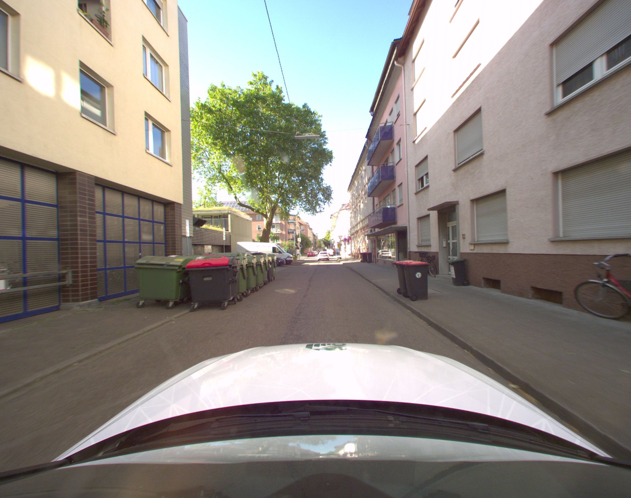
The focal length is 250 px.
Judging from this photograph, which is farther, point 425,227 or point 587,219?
point 425,227

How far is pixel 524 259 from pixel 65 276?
12.0 metres

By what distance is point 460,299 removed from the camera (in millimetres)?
6480

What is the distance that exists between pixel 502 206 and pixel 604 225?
104 inches

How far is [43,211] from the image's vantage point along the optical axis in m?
6.50

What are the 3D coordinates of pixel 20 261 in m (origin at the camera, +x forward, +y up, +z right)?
(5.99, -0.28, -6.85)

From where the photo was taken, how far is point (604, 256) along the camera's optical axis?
4.09 meters

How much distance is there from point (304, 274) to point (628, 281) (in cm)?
1377

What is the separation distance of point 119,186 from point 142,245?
95.9 inches

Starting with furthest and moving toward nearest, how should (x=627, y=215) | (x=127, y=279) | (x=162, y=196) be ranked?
(x=162, y=196) > (x=127, y=279) > (x=627, y=215)

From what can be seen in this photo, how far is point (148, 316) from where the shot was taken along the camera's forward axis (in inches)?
253

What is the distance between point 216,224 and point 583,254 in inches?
1453

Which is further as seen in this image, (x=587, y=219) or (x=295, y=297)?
(x=295, y=297)

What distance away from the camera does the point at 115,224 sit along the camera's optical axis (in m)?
8.57

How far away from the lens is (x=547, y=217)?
17.6ft

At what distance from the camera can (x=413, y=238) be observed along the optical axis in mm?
13554

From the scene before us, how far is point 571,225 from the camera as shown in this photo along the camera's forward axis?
4975 mm

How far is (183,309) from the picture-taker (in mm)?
7018

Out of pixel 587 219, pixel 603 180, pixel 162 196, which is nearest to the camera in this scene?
pixel 603 180

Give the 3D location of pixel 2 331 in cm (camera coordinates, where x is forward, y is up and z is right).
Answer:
(509, -162, -617)

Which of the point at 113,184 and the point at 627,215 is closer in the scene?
the point at 627,215

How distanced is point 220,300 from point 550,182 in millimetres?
8516

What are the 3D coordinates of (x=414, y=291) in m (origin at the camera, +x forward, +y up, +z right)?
(6.83, -1.17, 2.78)
